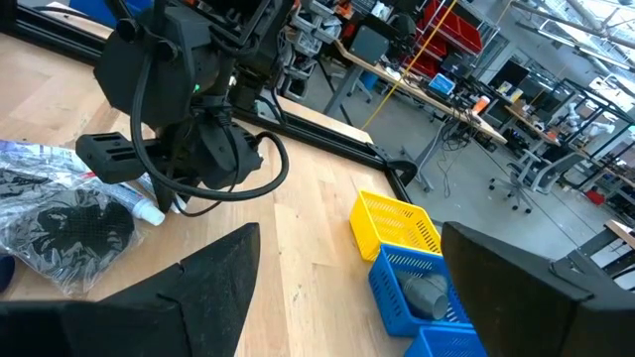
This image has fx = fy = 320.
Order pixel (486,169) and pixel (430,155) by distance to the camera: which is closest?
pixel (430,155)
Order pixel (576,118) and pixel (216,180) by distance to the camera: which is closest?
pixel (216,180)
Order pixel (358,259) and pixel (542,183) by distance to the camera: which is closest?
pixel (358,259)
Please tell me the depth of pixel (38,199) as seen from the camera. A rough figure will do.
about 0.3 m
